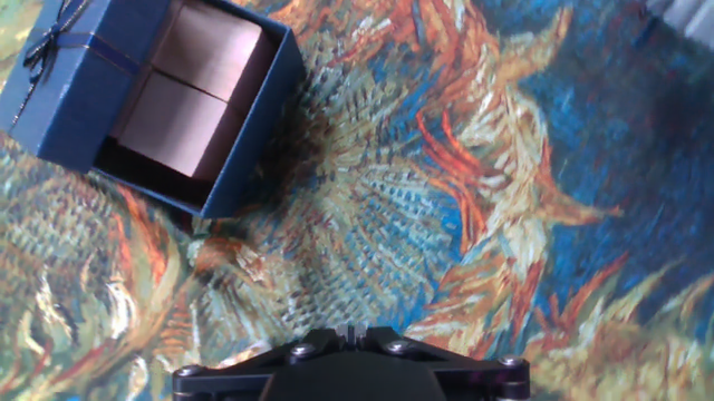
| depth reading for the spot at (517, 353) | 15.9 inches |
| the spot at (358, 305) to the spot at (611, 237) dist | 8.3 inches |
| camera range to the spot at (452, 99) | 16.4 inches |
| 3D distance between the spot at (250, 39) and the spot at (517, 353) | 12.4 inches |
